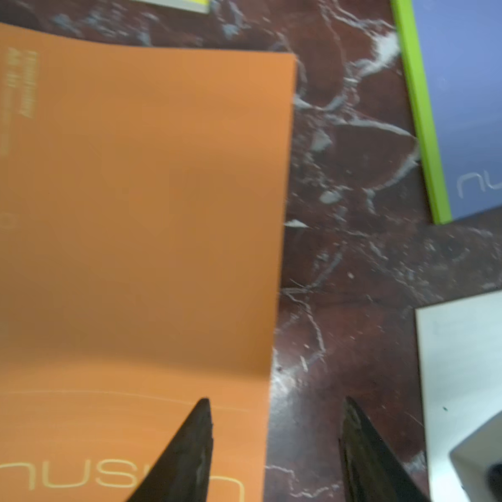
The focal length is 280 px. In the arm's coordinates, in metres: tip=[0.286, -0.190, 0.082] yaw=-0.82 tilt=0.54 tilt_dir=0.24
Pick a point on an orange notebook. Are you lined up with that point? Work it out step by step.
Orange notebook: pixel (118, 170)
Spot straight below the gripper: (252, 364)
Offset right in the image ≈ -0.060 m
Offset up in the image ≈ 0.086 m
Image right, in the arm's axes = (cos(yaw), sin(yaw)) = (cos(-0.82), sin(-0.82)) = (0.682, -0.731)
Image up, in the arm's axes = (-sin(yaw), cos(yaw)) = (0.731, 0.682)
Move = offset right * image right + offset up * image up = -0.060 * (0.682, -0.731) + 0.086 * (0.731, 0.682) = (0.022, 0.103) m
Target = tip + move = (0.286, -0.190) + (0.022, 0.103) = (0.308, -0.087) m
Length of the move = sqrt(0.022^2 + 0.103^2) = 0.105 m
Lined up (within 0.02 m)? 0.105 >= 0.02, so no
